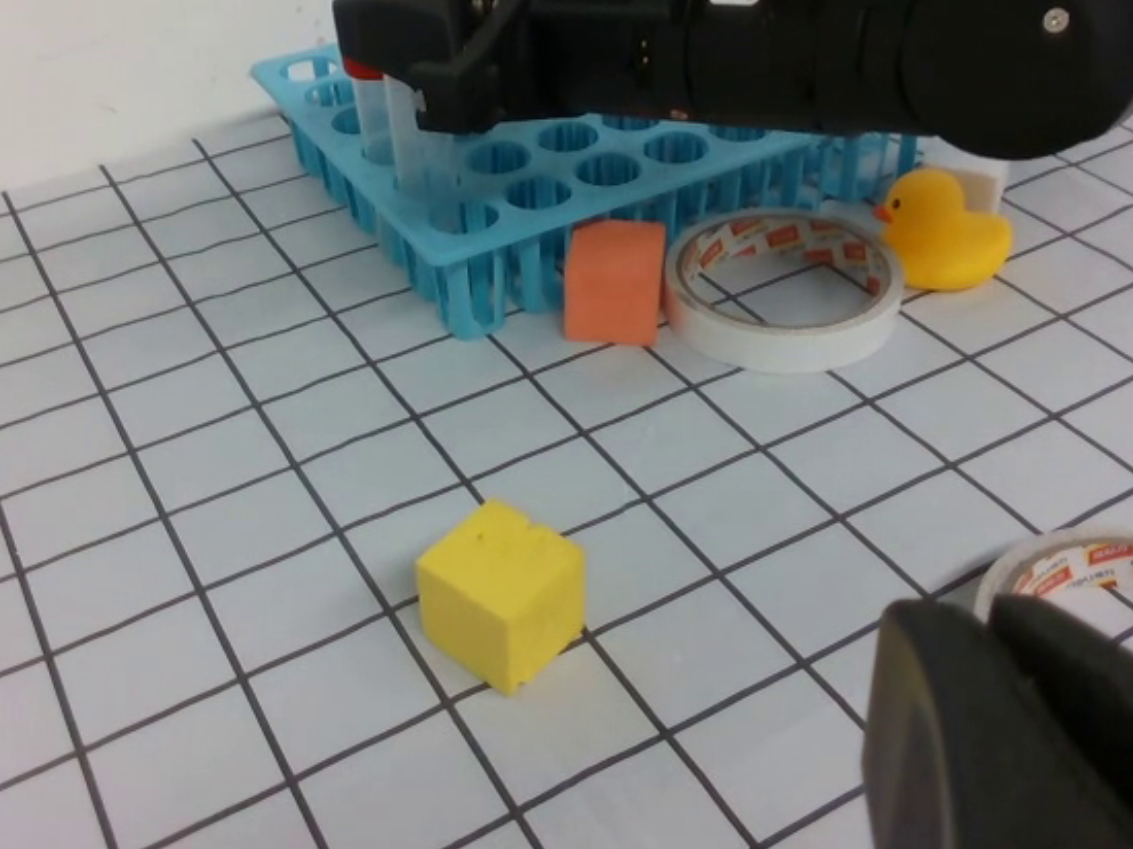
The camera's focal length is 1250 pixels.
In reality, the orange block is 3.7 centimetres wide.
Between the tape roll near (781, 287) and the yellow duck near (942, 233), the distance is 6.5 centimetres.
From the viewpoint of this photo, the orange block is 47.9 centimetres away.
